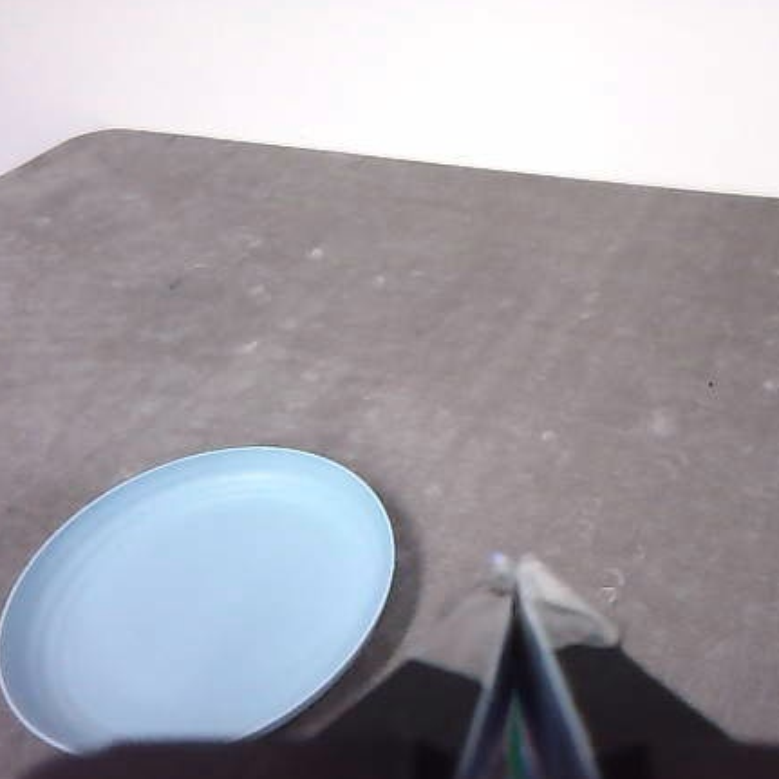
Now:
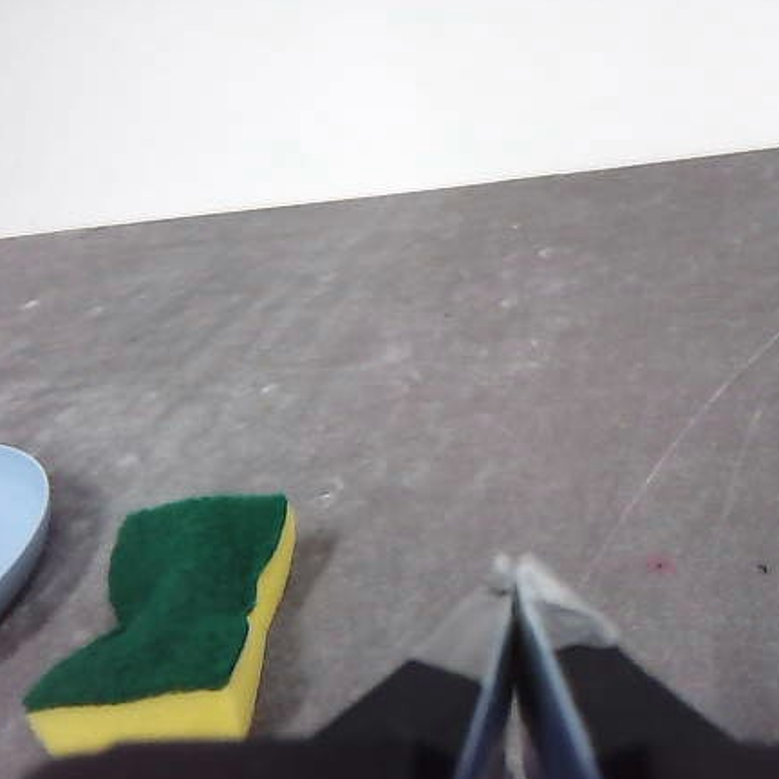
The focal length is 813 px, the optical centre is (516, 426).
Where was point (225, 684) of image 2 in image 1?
out of view
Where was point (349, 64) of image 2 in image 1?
[645, 58]
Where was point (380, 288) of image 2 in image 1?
[644, 327]
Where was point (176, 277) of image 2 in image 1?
[446, 254]
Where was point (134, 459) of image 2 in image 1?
[438, 491]
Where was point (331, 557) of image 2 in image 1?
hidden
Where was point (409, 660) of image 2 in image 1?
on the gripper
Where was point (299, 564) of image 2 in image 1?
hidden
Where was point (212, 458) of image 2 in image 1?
[506, 509]
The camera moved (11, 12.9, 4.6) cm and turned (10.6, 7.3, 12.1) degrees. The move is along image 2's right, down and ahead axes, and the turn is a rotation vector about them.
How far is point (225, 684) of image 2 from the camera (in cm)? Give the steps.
In image 1: out of view, so can't triangulate
Depth by eye ≈ 25.0 cm
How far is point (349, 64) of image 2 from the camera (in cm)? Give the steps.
In image 1: (645, 58)
Lens distortion: small
With the camera's turn undone = (645, 58) rotated by (-10.6, -7.3, -12.1) degrees = (477, 221)
Shift in y = 221 − 64 = 157 px
Pixels from centre = 221 − 426 = -205 px
Depth = (focal length × move down − pixels from centre × move ahead) / shift = (813 × 12.9 − (-205) × 4.6) / 157 = (10487.7 − (-943)) / 157 = 11430.7 / 157 = 72.8 cm
